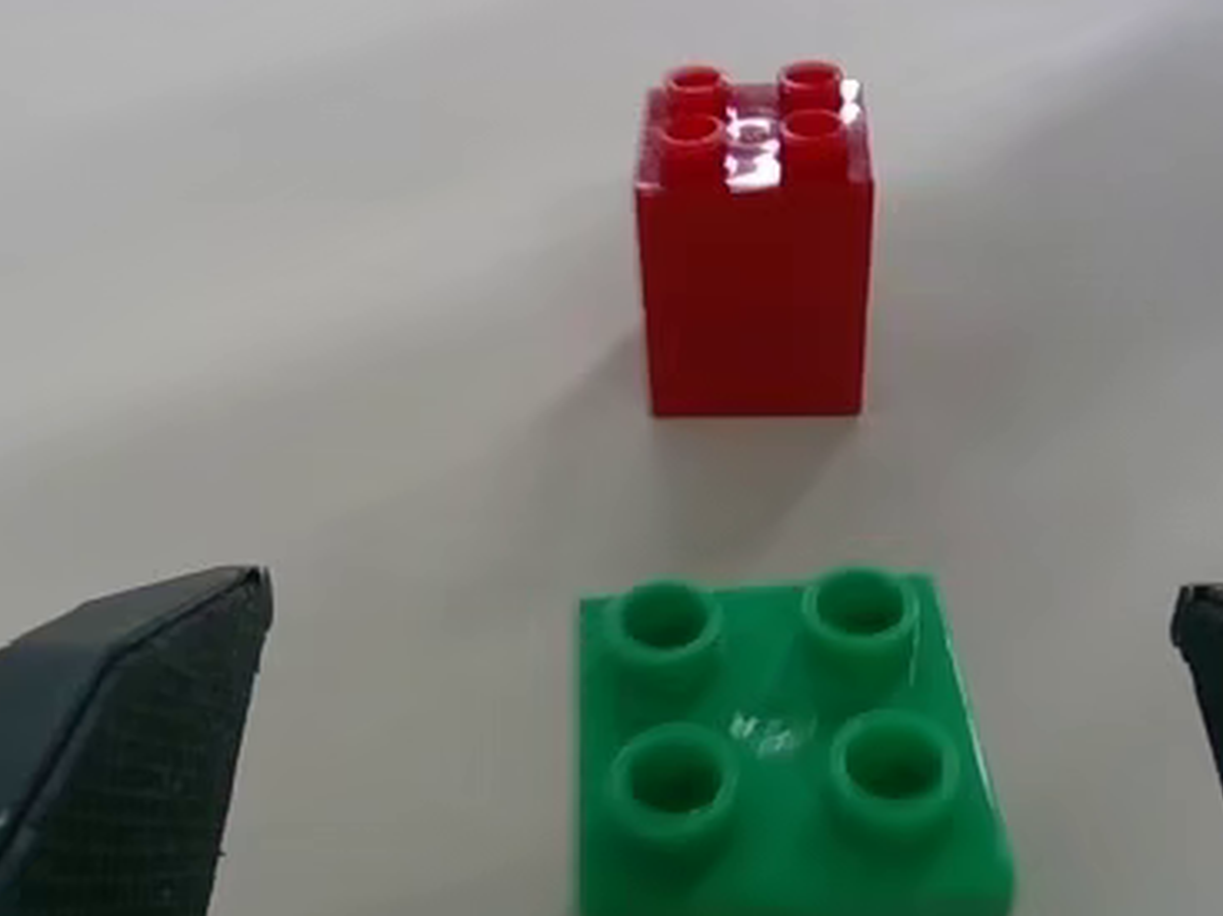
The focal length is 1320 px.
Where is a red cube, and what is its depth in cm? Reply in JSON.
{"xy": [758, 241], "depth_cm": 17.1}
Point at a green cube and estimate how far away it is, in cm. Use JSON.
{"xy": [791, 837], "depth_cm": 9.5}
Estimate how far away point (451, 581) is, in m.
0.167
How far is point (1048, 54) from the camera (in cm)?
26.1
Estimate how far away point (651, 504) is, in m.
0.175
